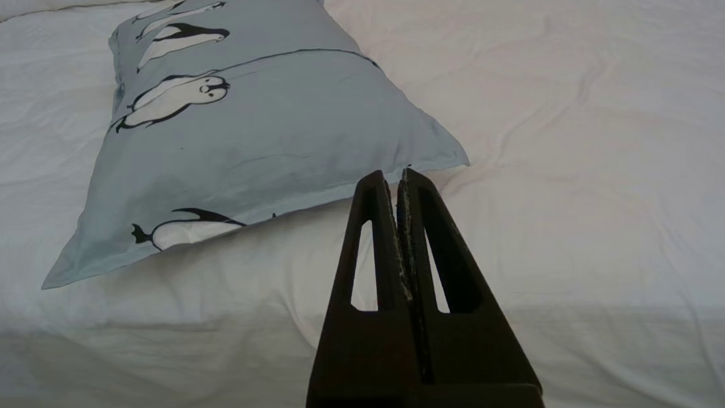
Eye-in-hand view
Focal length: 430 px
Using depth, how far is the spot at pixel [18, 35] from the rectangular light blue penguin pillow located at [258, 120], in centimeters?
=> 90.9 centimetres
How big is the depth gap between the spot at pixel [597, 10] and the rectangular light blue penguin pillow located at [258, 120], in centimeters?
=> 44.6 centimetres
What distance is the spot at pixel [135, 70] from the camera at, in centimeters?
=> 47.1 centimetres
